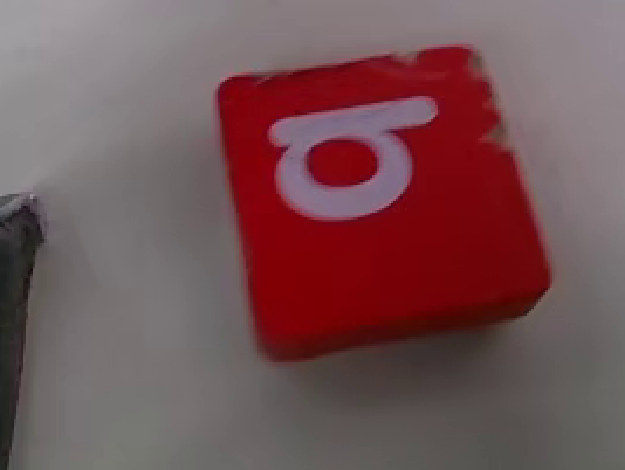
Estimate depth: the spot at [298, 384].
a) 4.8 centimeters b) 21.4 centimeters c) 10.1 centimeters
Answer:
c) 10.1 centimeters
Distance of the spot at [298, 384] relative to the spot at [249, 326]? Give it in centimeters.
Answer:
0.8 centimeters.
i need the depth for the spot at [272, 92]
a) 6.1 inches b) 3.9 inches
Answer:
b) 3.9 inches
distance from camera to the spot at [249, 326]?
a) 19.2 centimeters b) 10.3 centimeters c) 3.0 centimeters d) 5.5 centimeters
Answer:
b) 10.3 centimeters
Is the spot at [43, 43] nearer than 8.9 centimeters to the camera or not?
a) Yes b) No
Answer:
b) No
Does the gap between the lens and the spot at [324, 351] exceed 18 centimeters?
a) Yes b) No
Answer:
b) No
